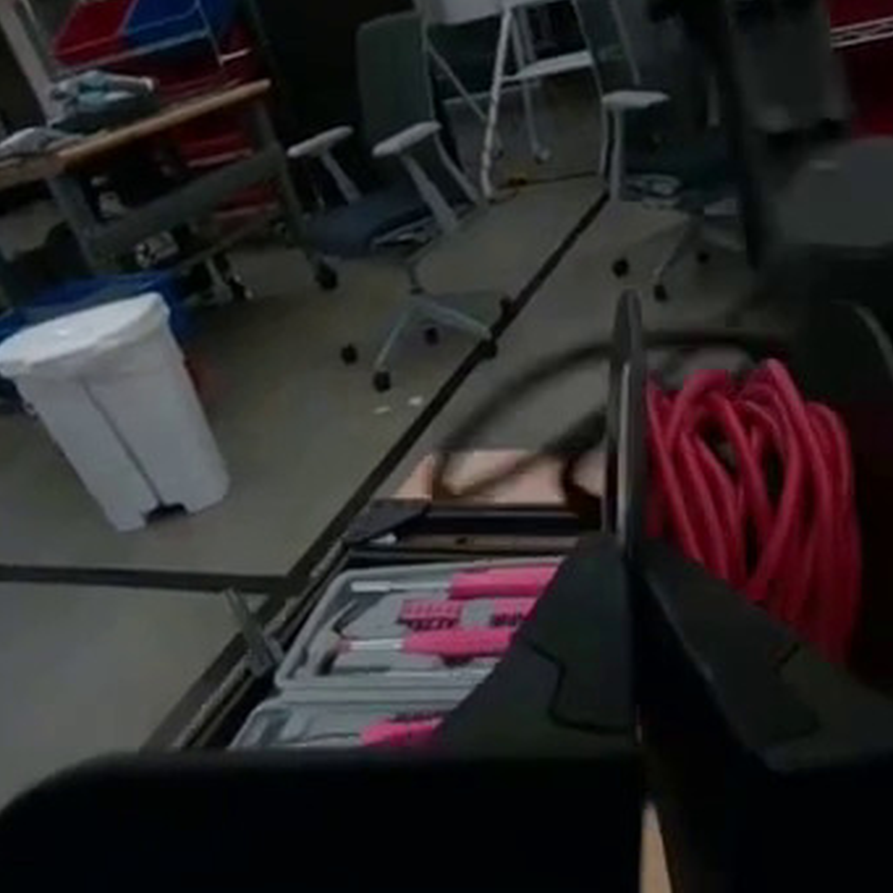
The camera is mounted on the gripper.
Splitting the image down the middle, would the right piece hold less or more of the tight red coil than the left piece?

more

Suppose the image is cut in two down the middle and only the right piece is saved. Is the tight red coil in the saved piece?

yes

